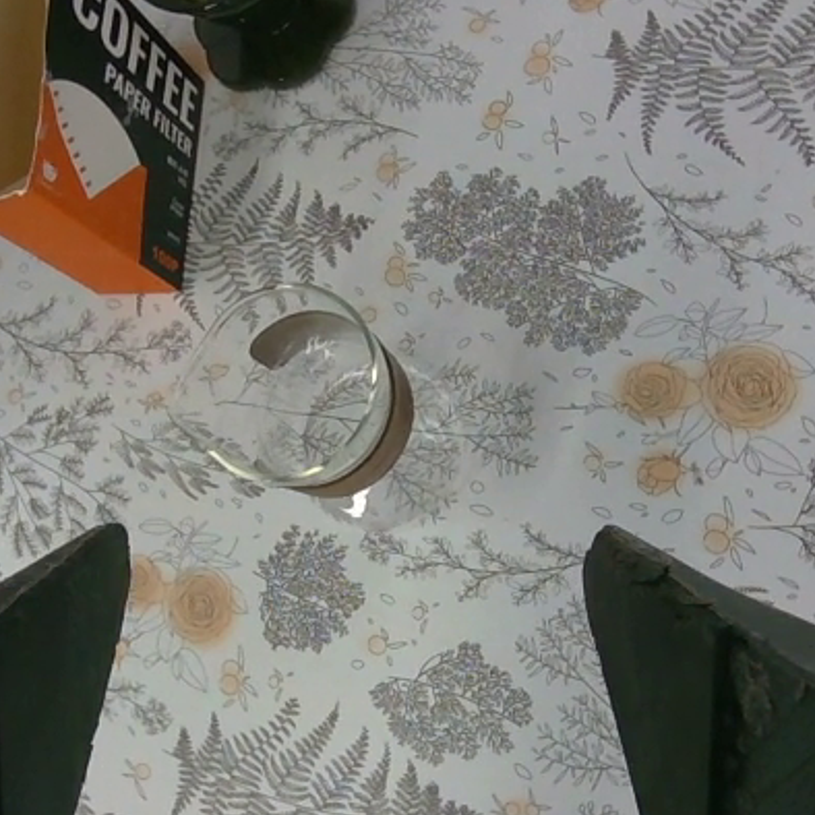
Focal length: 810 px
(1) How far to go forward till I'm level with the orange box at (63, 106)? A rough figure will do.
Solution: 27 centimetres
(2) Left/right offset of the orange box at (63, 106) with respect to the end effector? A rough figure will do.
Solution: Left: 13 centimetres
